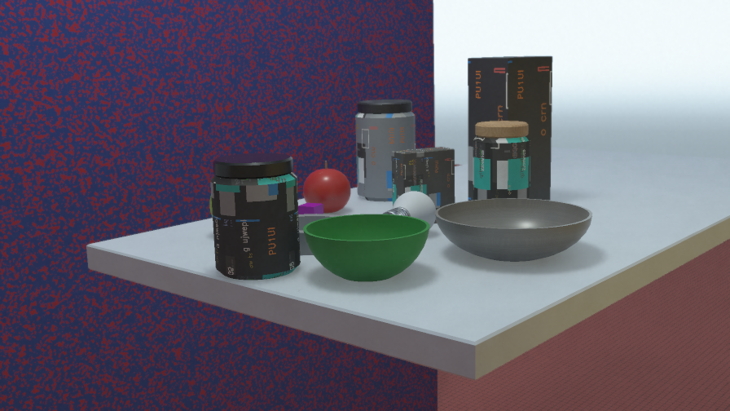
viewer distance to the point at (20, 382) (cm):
121.3
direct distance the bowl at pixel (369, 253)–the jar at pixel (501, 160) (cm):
29.7
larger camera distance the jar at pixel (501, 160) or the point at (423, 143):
point at (423, 143)
